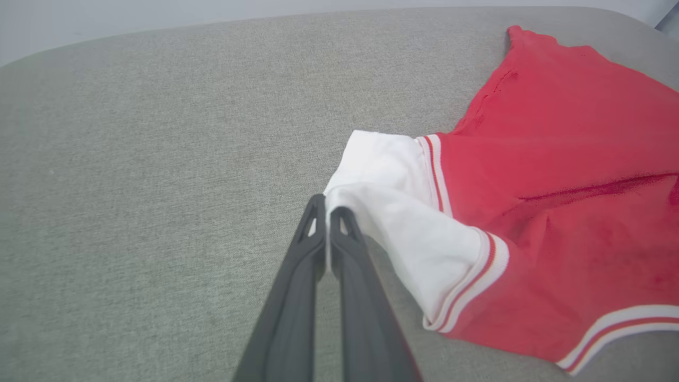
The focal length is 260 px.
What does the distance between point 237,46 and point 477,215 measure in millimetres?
306

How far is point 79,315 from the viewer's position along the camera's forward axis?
0.463 feet

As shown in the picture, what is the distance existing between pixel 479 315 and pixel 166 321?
176mm

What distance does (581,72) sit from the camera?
11.05 inches

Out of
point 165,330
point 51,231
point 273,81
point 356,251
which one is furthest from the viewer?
point 273,81

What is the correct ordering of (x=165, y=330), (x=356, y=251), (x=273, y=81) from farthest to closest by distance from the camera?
(x=273, y=81) → (x=165, y=330) → (x=356, y=251)

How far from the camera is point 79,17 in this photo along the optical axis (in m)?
0.46

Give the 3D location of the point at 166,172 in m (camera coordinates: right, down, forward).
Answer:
(-0.130, -0.007, 0.192)

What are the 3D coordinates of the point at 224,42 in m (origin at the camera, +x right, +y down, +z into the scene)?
(-0.139, -0.170, 0.309)

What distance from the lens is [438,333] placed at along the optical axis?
5.86 inches

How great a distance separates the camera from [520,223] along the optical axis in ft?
0.58

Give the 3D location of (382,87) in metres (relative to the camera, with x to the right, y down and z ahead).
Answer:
(0.041, -0.092, 0.252)

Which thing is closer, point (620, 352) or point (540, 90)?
point (620, 352)

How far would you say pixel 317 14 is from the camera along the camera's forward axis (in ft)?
1.10

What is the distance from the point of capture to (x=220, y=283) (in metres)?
0.15

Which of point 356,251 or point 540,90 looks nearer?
point 356,251

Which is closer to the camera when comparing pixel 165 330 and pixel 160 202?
pixel 165 330

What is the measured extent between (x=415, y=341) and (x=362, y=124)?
16.2 centimetres

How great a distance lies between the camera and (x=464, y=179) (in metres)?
0.19

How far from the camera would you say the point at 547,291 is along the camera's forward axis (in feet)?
0.48

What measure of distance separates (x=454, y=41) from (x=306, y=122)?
226mm

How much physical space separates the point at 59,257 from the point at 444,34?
1.395 ft

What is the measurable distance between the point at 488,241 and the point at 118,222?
0.744 feet
